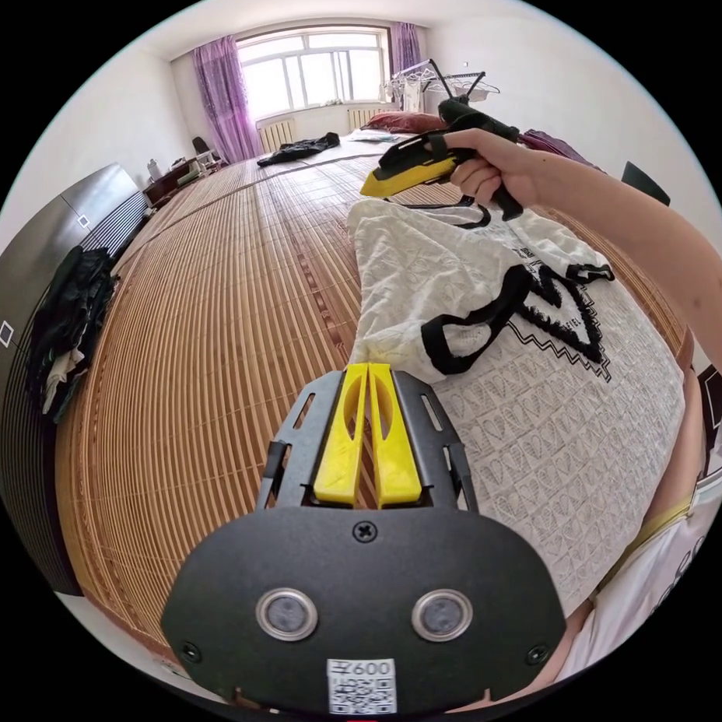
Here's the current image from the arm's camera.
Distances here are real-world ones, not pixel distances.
Operator: The point at (226,425) from the point at (225,258), distance?
Robot: 31.6 cm
Operator: How far is the point at (317,187) from me, looking through this camera?
Robot: 46.2 cm
Operator: i need the depth for the point at (225,258)
Robot: 33.9 cm
Operator: Find out if the point at (522,520) is farther than 10 cm from the camera
Answer yes or no.
Robot: yes
Operator: How far is the point at (317,187) to the point at (505,402)?
Robot: 62.0 cm
Operator: The point at (530,217) vs the point at (354,303): is the first one farther from the camera? Answer yes or no.
Robot: yes
Operator: Quick check: how far is the point at (522,520) from the point at (530,217)?
Robot: 52.7 cm
